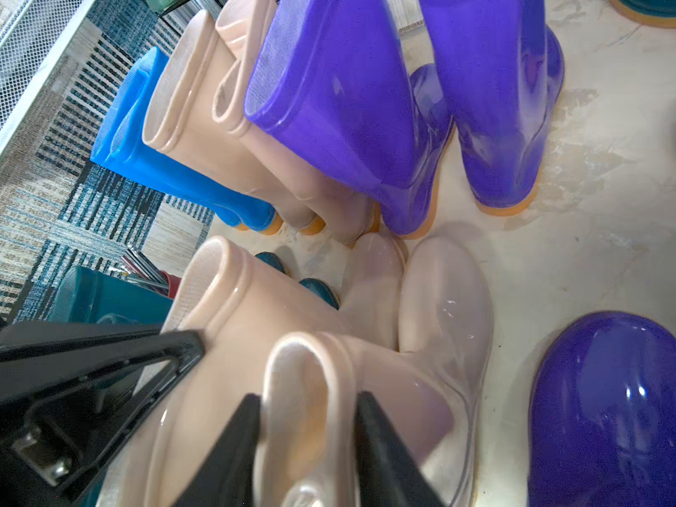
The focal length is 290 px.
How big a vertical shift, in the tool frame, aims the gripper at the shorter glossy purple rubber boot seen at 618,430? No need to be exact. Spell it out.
ten centimetres down
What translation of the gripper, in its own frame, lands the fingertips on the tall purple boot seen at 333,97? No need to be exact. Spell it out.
two centimetres right, nine centimetres up, sixteen centimetres forward
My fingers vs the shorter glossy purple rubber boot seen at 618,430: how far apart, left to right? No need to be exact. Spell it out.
twenty-one centimetres right
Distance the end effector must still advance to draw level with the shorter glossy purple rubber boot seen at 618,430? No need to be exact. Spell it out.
six centimetres
